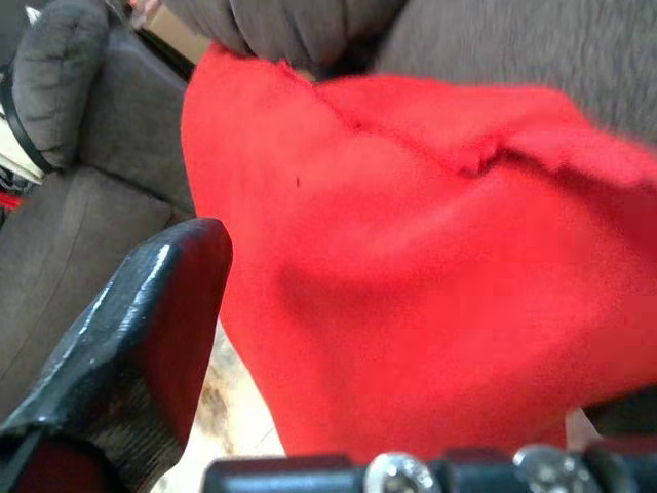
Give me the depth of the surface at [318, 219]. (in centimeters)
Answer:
11.7 centimetres
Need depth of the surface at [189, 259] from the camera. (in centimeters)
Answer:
7.4 centimetres
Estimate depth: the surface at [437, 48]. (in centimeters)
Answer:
18.2 centimetres
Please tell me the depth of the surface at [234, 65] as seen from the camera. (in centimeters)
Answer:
24.7 centimetres
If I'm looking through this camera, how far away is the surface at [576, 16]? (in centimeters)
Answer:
11.7 centimetres
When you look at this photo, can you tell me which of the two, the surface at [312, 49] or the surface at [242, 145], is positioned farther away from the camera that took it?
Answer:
the surface at [312, 49]
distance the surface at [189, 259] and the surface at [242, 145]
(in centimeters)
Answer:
12.3 centimetres
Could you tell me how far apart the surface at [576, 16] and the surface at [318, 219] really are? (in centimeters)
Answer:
9.2 centimetres
